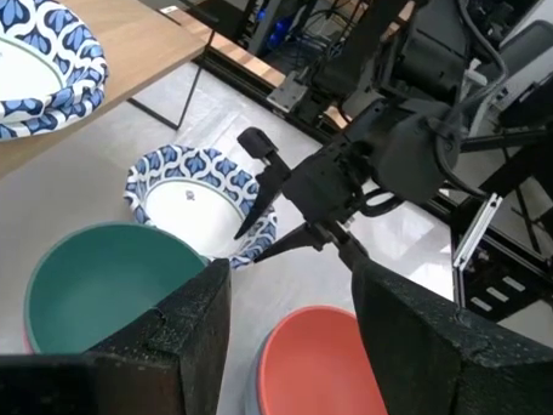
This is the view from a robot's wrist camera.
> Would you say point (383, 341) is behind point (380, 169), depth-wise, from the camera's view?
no
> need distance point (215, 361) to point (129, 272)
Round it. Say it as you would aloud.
twenty-eight centimetres
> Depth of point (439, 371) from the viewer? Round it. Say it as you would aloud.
seven centimetres
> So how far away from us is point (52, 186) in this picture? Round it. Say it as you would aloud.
forty-two centimetres
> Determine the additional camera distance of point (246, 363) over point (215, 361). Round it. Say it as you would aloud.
thirty-two centimetres
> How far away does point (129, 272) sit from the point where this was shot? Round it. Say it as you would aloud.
thirty-four centimetres
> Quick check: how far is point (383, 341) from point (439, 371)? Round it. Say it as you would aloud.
two centimetres
